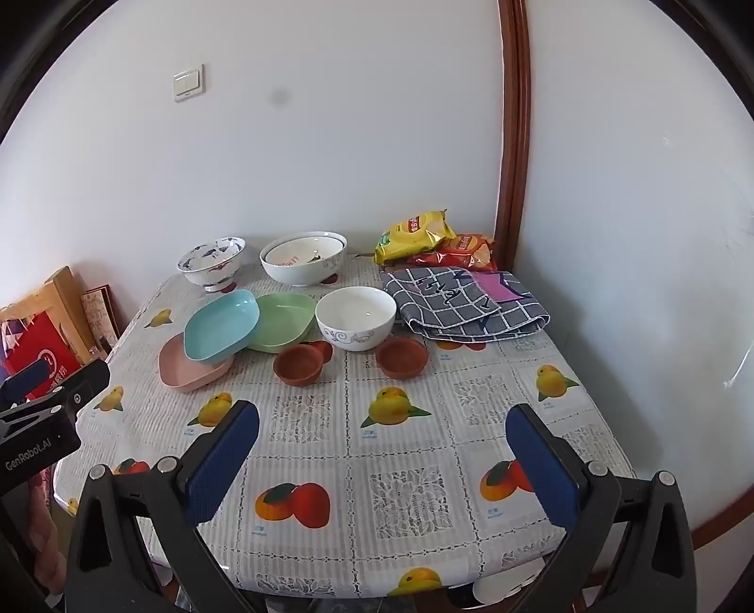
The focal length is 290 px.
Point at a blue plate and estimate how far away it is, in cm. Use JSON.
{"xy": [221, 328], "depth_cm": 43.9}
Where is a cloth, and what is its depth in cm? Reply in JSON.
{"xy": [443, 303], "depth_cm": 49.7}
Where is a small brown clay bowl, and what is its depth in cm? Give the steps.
Position in the image: (401, 358)
Endpoints: (376, 354), (427, 362)
Size in the image = sqrt((427 - 376)^2 + (362 - 354)^2) = 52 px
Physical size: about 7.1 cm
Distance = focal length * physical size / size in the image = 290 * 7.1 / 52 = 39.6 cm
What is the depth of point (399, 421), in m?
0.343
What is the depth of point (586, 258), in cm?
47.2
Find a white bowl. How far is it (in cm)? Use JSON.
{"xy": [354, 318], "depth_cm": 48.1}
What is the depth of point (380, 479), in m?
0.282
